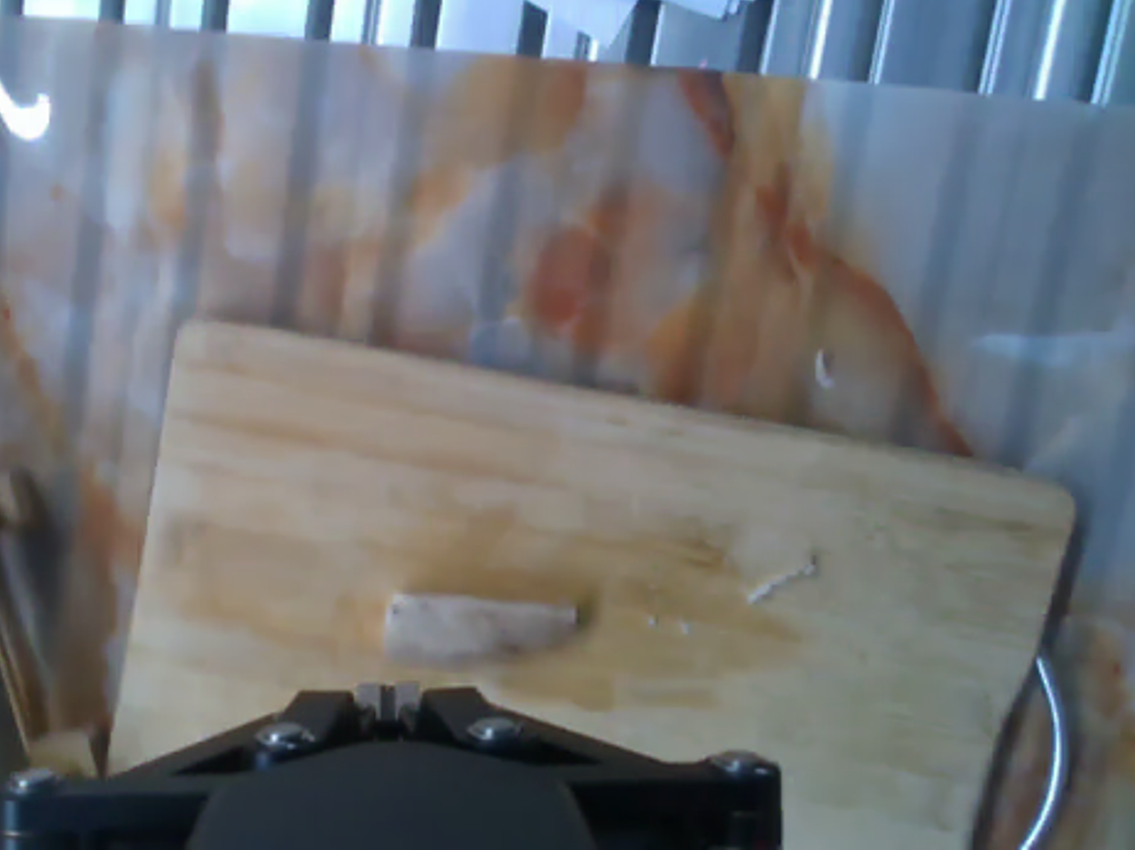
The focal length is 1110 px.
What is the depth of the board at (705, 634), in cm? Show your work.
Actual span ≈ 33.7 cm
Edge pixels: (146, 543), (1019, 685)
Span in the image = √((1019 - 146)² + (685 - 543)²) = 884 px
Depth = focal length · actual span / span in the image = 1110 · 33.7 / 884 = 42.3 cm
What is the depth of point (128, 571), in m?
0.446
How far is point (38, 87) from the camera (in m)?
0.431
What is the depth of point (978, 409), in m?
0.430
